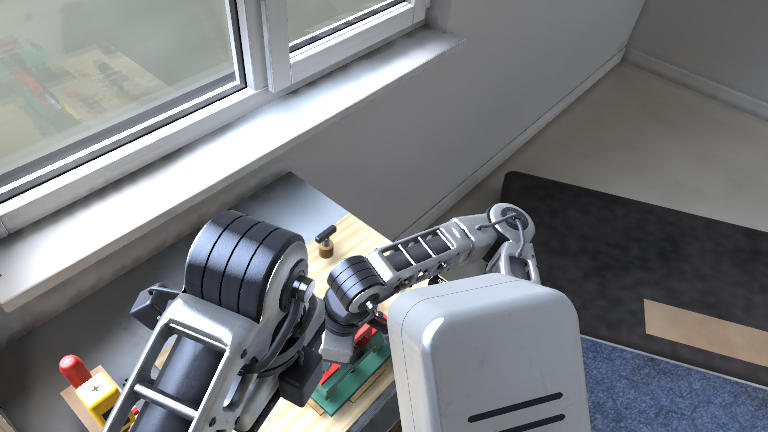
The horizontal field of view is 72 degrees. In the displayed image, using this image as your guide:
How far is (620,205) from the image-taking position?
2440 mm

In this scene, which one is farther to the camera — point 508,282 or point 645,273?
point 645,273

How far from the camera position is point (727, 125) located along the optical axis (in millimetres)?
3221

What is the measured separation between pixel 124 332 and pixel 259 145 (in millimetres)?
492

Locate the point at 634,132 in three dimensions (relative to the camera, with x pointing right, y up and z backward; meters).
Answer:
(1.463, 0.488, -3.096)

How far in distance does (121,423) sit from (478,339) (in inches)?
8.58

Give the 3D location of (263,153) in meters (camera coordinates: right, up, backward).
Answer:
(-0.278, 0.144, -1.222)

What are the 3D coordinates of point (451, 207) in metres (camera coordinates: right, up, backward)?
(0.324, 0.041, -2.547)

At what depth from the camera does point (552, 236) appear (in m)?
2.271

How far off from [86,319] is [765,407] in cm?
205.8

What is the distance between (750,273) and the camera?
2.209 meters

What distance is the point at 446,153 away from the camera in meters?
2.200

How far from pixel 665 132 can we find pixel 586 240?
1305 millimetres

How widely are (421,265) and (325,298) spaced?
0.466ft

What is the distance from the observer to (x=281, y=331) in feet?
1.059

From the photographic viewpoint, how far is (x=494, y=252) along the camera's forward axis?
0.845 m

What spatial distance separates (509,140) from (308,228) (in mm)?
1764

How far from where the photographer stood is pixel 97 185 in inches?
43.03

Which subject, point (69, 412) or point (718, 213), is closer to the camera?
point (69, 412)

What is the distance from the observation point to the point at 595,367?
183.8 centimetres

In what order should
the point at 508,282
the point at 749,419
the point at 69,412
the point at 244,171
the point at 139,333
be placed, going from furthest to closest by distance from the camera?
the point at 749,419
the point at 244,171
the point at 139,333
the point at 69,412
the point at 508,282

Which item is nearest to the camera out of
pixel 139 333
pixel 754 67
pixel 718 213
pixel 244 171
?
pixel 139 333

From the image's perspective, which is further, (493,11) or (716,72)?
(716,72)
